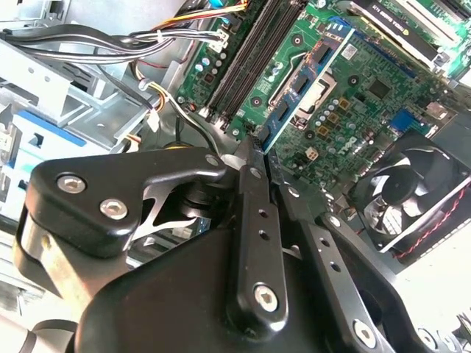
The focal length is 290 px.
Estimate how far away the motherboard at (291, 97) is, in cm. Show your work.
Actual size ≈ 27.4 cm
Opposite edges: (181, 97), (464, 97)
Size in pixels = 464 − 181 = 283 px
Distance from the camera = focal length × actual size / size in pixels = 290 × 27.4 / 283 = 28.1 cm
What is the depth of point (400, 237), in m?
0.233
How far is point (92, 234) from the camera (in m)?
0.069
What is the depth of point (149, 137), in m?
0.363
